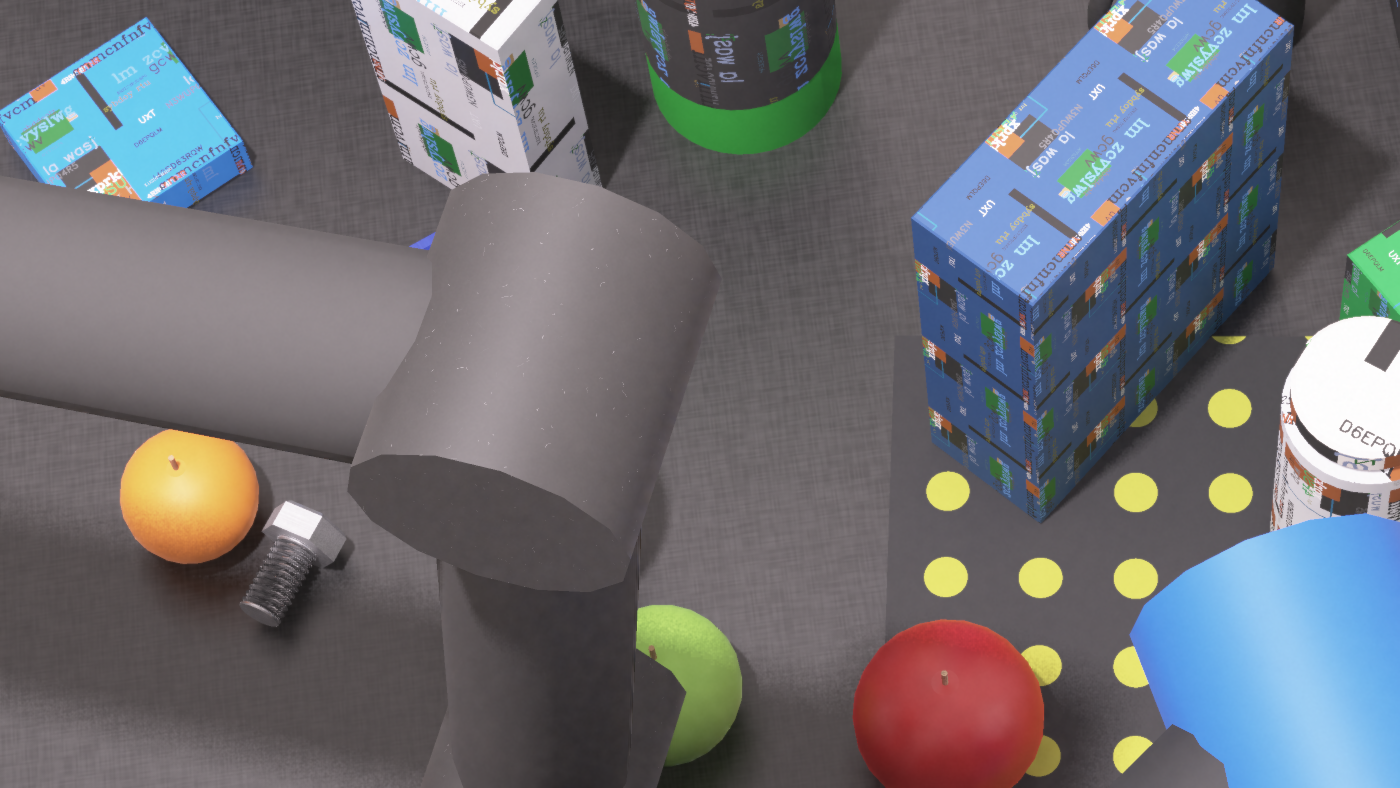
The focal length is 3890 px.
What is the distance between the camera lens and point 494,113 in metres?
1.657

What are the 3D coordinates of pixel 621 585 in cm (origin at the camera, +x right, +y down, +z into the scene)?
(-2.5, 6.0, 122.1)

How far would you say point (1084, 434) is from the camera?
1643 millimetres

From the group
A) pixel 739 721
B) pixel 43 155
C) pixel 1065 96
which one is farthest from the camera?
pixel 43 155

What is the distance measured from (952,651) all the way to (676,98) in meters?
0.313

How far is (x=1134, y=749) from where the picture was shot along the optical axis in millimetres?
1624

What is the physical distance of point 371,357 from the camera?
3.622 feet

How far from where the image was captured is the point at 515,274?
3.586 feet

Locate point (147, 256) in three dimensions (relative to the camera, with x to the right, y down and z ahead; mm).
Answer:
(-160, -40, 1129)

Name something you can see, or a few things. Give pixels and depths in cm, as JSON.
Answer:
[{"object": "box", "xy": [127, 126], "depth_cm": 177.5}]

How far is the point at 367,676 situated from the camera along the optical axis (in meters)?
1.672

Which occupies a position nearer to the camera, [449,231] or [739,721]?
[449,231]

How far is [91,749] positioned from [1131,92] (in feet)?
1.734

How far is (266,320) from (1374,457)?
0.561 meters

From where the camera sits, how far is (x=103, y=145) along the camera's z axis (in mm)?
1771

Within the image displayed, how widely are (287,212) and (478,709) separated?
1.703ft

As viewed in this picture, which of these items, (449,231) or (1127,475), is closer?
(449,231)

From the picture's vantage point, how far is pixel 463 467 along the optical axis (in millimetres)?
1072
